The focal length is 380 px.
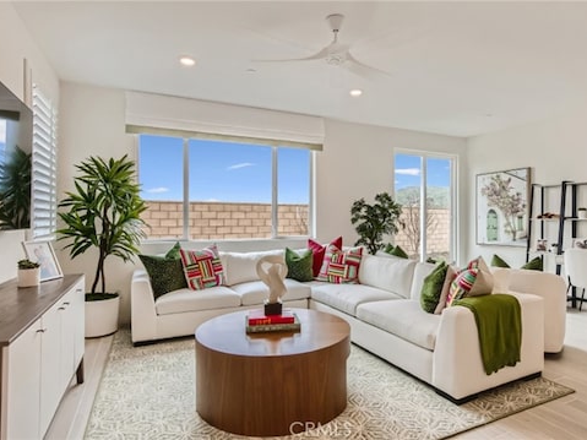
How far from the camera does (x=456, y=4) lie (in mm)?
2533

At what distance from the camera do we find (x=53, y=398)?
2062mm

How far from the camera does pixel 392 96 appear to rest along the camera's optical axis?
179 inches

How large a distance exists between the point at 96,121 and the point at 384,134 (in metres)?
4.05

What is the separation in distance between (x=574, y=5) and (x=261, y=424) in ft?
10.9

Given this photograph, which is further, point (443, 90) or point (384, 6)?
point (443, 90)

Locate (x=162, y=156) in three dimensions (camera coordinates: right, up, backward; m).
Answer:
(-1.61, 0.79, -4.80)

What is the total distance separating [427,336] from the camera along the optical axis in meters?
2.60

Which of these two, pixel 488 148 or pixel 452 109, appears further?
pixel 488 148

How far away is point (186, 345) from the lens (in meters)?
3.68

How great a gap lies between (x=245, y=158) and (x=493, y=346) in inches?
149

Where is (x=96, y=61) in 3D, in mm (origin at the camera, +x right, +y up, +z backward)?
(-1832, 1474, -3656)

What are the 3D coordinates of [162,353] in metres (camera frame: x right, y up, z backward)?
(-1.15, -1.18, -3.45)

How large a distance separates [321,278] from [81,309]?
2.53 metres

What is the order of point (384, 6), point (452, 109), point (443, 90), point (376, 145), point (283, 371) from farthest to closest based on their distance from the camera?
point (376, 145) > point (452, 109) > point (443, 90) > point (384, 6) > point (283, 371)

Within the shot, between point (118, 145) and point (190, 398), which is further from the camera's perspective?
point (118, 145)

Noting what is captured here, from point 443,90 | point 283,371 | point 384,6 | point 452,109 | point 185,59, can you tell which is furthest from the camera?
point 452,109

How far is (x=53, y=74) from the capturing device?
3891 mm

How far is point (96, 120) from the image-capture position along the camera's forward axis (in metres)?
4.36

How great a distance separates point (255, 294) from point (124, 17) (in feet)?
8.87

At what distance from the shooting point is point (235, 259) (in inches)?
178

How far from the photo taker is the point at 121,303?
4.41 metres

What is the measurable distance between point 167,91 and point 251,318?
302 cm
